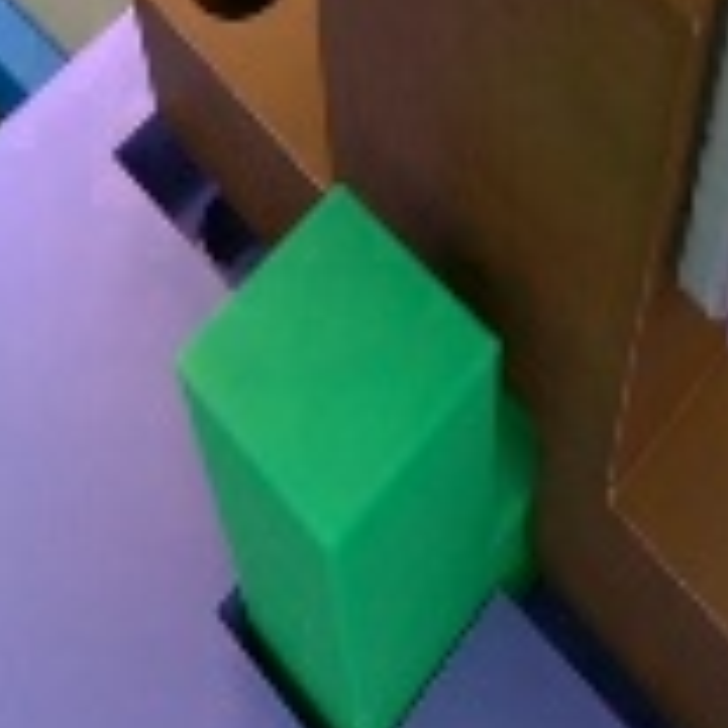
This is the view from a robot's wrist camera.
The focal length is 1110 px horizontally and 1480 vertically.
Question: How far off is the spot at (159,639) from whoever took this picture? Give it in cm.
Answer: 19.1 centimetres

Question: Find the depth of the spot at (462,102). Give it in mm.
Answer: 148 millimetres

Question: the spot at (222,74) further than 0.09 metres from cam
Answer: yes

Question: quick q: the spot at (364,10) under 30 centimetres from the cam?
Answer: yes

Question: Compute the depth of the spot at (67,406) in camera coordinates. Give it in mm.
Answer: 212 millimetres

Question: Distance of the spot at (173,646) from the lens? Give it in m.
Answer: 0.190 metres

